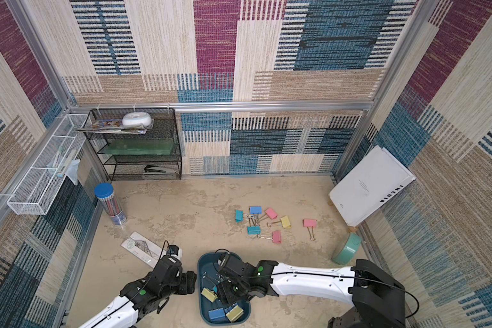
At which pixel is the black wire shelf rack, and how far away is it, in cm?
(135, 143), 108.5 cm
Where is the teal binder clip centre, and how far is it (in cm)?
(250, 230), 101.9 cm
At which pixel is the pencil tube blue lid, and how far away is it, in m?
(104, 192), 0.907 m
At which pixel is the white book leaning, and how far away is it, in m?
(374, 181), 0.913 m
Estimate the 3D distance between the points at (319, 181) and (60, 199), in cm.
115.0
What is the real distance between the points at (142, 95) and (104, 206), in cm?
45.4
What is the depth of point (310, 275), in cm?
51.2
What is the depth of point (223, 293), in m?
0.744
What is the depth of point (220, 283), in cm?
74.9
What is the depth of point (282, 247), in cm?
97.9
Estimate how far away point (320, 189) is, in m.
1.179
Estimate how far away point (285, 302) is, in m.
0.845
